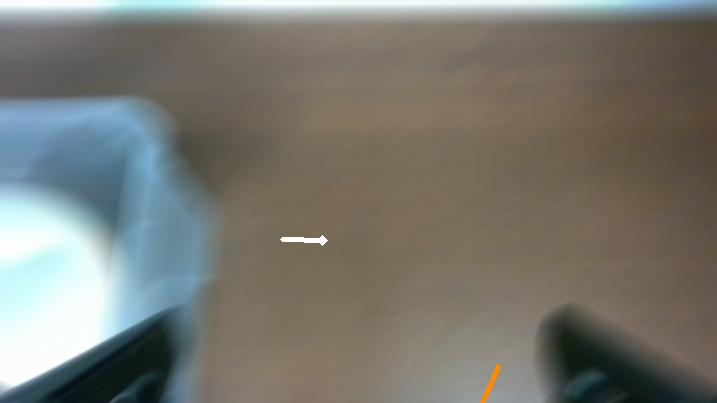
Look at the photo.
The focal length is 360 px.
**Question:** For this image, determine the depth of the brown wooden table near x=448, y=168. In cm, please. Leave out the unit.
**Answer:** 34.2

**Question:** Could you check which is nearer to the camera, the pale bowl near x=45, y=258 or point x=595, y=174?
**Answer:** pale bowl near x=45, y=258

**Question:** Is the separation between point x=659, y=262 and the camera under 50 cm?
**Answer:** yes

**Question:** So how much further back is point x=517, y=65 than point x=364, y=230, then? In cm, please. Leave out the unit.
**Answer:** 5.6

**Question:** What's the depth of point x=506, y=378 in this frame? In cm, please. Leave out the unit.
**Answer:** 28.8

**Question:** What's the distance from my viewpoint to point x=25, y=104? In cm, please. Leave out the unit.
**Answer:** 36.0

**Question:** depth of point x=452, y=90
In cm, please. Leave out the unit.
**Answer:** 36.9

